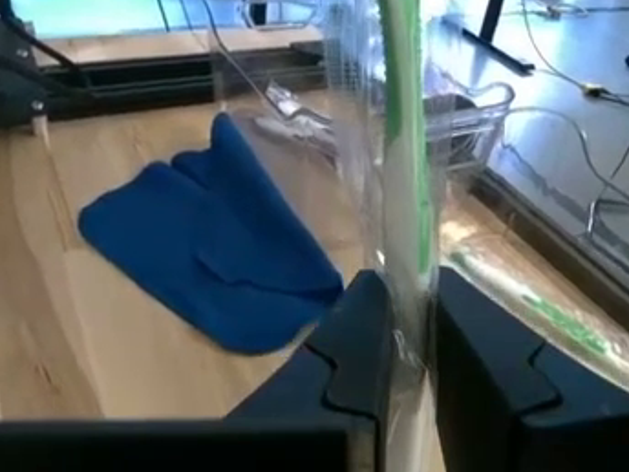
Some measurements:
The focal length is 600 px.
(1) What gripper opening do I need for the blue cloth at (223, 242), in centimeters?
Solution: Roughly 11.3 centimeters.
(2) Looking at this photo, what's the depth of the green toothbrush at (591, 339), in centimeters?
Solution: Roughly 37.8 centimeters.
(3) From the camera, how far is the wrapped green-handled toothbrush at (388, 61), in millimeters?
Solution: Roughly 97 millimeters.
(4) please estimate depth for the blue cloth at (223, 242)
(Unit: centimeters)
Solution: Roughly 40.7 centimeters.
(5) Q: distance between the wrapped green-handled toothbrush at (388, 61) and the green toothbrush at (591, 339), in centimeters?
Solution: Roughly 33.7 centimeters.
